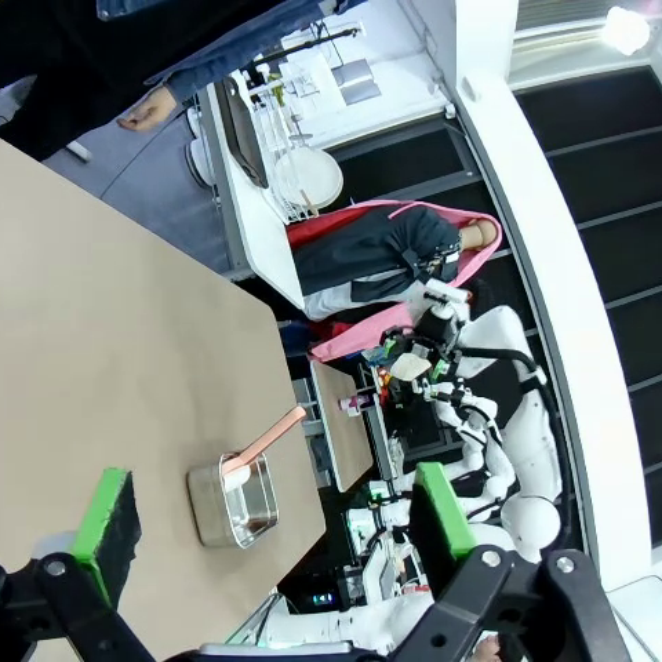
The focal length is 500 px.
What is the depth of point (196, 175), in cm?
349.5
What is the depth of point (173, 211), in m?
2.907
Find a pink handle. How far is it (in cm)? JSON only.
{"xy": [258, 447], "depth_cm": 65.6}
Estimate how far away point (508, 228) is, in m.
4.541
